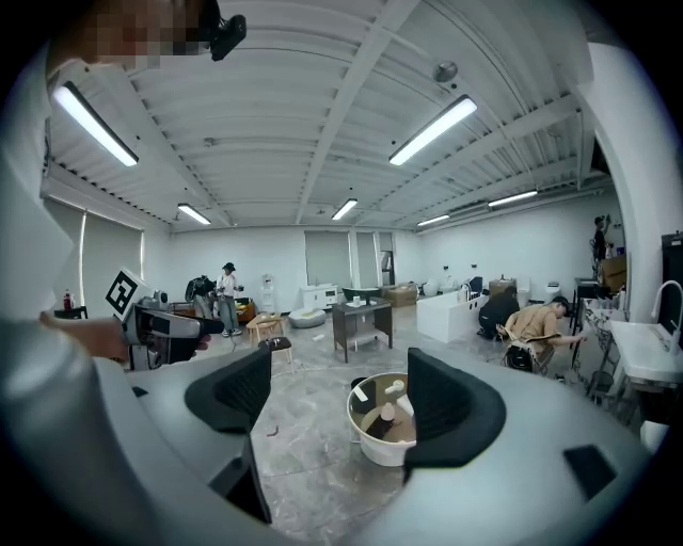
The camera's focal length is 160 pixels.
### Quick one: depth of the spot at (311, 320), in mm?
About 3595 mm from the camera.

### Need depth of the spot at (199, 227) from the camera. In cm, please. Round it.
Its depth is about 375 cm.

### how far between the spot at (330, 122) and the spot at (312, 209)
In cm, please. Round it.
Just about 285 cm.

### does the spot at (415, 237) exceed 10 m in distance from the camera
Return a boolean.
false

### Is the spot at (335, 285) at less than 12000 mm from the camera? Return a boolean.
true

